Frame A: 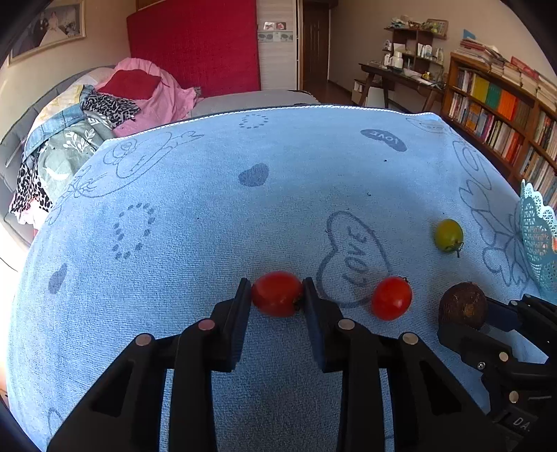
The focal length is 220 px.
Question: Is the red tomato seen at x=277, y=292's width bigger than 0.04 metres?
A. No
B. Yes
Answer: A

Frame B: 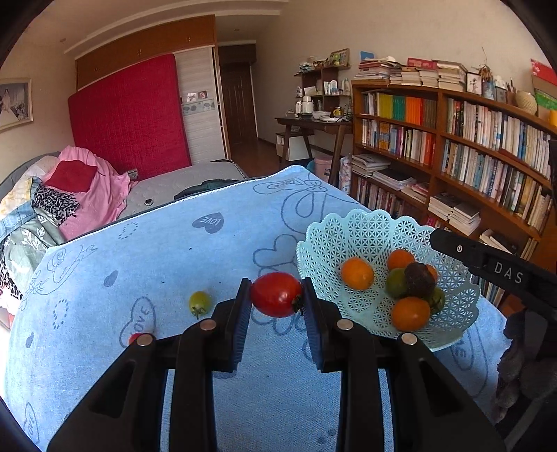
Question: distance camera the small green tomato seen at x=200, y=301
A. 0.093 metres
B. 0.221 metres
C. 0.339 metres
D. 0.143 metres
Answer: B

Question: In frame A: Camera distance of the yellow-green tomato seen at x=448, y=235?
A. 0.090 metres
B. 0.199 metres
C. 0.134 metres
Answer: C

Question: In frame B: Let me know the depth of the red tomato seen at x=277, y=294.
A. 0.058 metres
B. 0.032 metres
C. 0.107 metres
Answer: C

